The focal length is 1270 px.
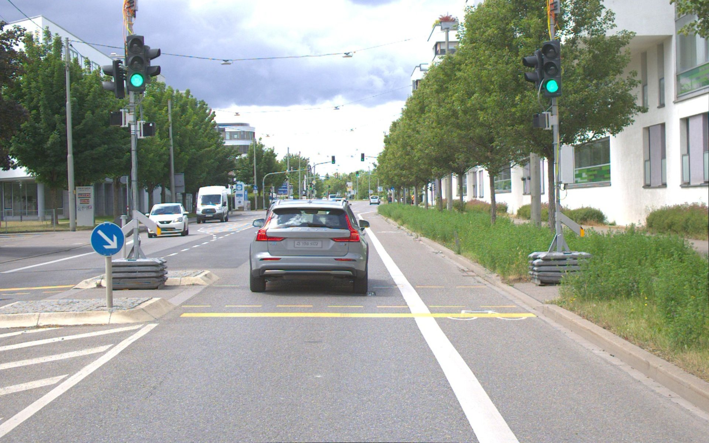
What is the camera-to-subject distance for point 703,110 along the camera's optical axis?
1634 inches

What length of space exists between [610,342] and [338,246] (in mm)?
6634

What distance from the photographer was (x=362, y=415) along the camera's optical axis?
29.5 feet

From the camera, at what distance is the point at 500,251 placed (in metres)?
23.8

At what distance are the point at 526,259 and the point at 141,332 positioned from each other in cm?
932

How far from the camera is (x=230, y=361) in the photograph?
11798 mm

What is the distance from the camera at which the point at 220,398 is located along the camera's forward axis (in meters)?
9.67

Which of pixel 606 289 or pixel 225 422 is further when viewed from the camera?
pixel 606 289

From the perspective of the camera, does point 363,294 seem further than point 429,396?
Yes

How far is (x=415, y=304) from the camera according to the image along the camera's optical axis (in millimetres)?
18018

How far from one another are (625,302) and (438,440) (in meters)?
8.56

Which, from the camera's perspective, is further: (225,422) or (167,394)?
(167,394)

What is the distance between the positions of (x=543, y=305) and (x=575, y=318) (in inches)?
106

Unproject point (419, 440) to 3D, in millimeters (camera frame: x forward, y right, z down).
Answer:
(8055, 426, 1411)

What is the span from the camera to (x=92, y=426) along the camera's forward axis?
334 inches

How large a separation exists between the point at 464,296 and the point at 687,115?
26.2 meters

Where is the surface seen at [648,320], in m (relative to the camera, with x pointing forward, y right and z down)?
(13.96, 3.27, 1.13)

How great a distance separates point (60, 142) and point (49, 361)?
2302 inches

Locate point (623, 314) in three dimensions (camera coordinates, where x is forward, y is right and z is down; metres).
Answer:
(13.69, 2.93, 1.05)

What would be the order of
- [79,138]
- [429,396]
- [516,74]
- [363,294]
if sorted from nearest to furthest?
[429,396] → [363,294] → [516,74] → [79,138]

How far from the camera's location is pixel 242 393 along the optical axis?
9.95 metres

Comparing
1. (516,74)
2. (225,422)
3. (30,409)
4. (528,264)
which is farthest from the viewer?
(516,74)

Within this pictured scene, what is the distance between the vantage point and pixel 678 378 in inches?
396
